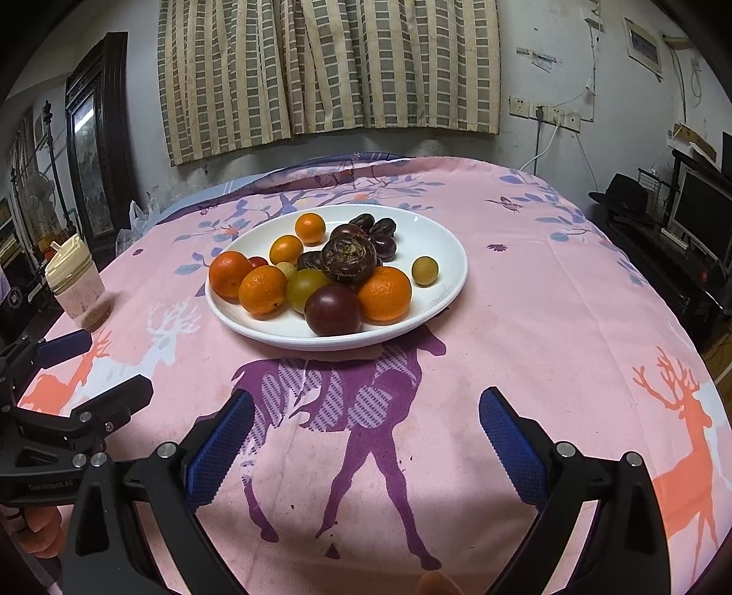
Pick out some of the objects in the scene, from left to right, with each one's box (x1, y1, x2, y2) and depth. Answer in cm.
1. white plate: [205, 204, 468, 351]; 32.0 cm
2. orange fruit: [208, 250, 253, 299]; 22.1 cm
3. orange fruit: [238, 265, 287, 316]; 21.3 cm
4. orange fruit: [269, 235, 303, 265]; 28.0 cm
5. orange fruit: [295, 213, 326, 245]; 32.0 cm
6. dark brown water chestnut: [296, 250, 321, 270]; 26.1 cm
7. dark brown water chestnut: [304, 284, 361, 336]; 18.7 cm
8. dark brown water chestnut: [321, 235, 377, 284]; 19.7 cm
9. dark brown water chestnut: [330, 223, 366, 238]; 28.5 cm
10. dark brown water chestnut: [349, 213, 375, 233]; 32.6 cm
11. orange fruit: [358, 266, 412, 322]; 20.5 cm
12. dark purple grape: [369, 234, 397, 262]; 28.3 cm
13. dark brown water chestnut: [369, 217, 396, 237]; 31.1 cm

